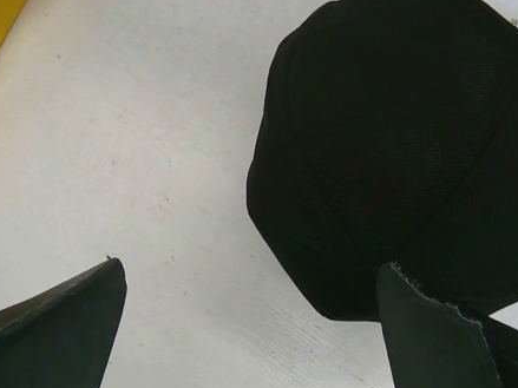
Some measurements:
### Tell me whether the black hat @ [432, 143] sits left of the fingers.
no

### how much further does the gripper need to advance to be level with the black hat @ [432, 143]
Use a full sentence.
Along the gripper's pointing direction, the black hat @ [432, 143] lies ahead of the fingertips by 38 millimetres.

